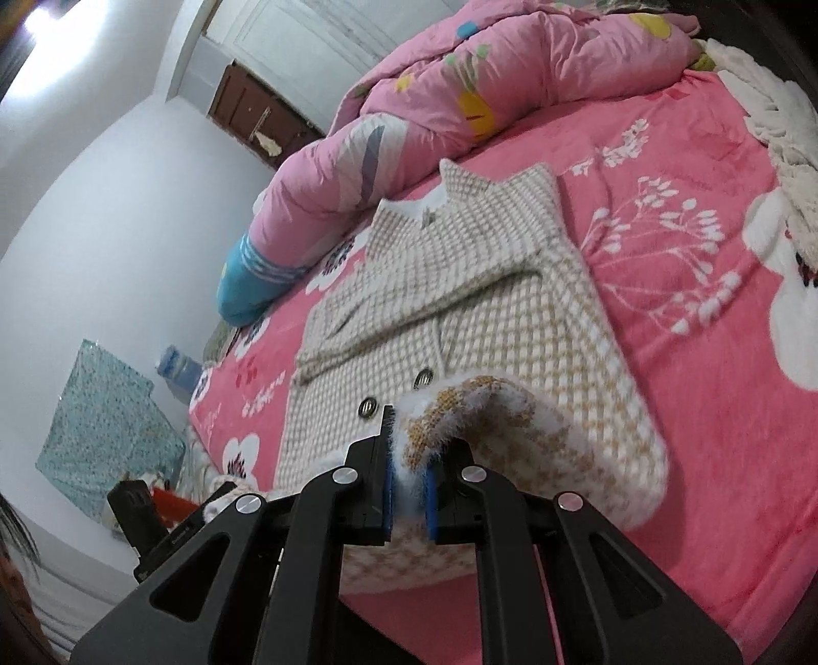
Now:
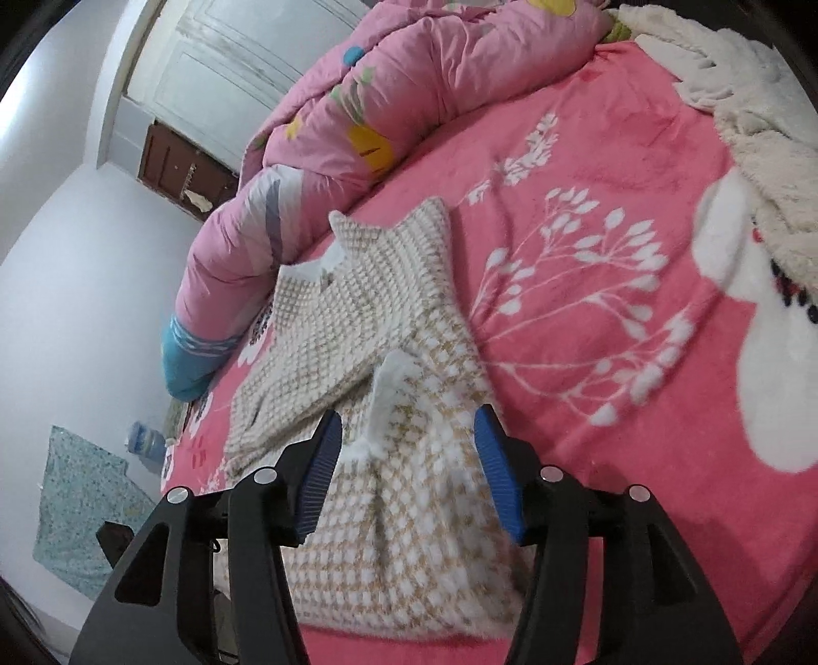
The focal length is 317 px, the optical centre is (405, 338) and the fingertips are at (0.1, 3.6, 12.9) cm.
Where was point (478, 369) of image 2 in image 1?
[589, 282]
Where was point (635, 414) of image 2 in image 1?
[701, 330]
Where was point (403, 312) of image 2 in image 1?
[523, 239]
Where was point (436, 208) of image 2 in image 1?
[547, 171]
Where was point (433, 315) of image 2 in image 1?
[554, 241]
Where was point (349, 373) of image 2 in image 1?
[470, 280]
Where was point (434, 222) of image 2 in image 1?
[547, 181]
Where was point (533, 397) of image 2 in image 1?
[628, 311]
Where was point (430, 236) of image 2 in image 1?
[545, 189]
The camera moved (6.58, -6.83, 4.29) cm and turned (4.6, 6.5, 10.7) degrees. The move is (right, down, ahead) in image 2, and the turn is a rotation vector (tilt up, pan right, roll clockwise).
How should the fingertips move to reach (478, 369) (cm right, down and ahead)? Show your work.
In image 1: (589, 282)
Lens distortion: too large to triangulate
Estimated depth ≈ 18.7 cm
Right of the camera = (x - centre x) * depth / focal length = (478 - 405) * 18.7 / 317 = 4.3 cm
Down from the camera = (y - centre y) * depth / focal length = (369 - 338) * 18.7 / 317 = 1.8 cm
Offset = (right, down, depth) - fingertips = (4.3, 1.8, 18.7) - (0.1, 3.6, 12.9) = (4.2, -1.8, 5.8) cm
Is that point where the fingertips would close? no
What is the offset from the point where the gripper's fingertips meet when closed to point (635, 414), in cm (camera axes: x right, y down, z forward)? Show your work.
In image 1: (701, 330)
Lens distortion: too large to triangulate
Estimated depth ≈ 12.8 cm
Right of the camera ≈ 11.8 cm
Down from the camera ≈ 3.9 cm
Offset = (right, down, depth) - fingertips = (11.8, 3.9, 12.8) - (0.1, 3.6, 12.9) = (11.7, 0.3, -0.1) cm
Is that point where the fingertips would close? no
